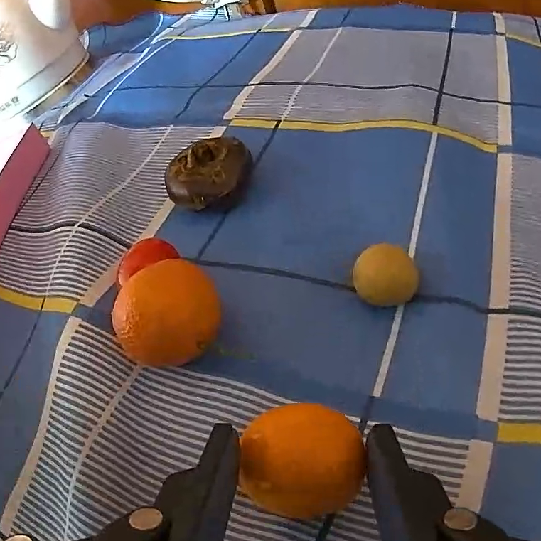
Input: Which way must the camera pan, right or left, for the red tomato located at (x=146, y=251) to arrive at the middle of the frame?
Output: left
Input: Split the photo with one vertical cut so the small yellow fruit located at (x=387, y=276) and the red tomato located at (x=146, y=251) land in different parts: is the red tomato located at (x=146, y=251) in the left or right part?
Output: left
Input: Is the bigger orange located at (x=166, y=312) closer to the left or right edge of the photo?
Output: left
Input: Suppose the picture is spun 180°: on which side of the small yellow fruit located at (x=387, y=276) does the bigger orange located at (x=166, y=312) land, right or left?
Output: right
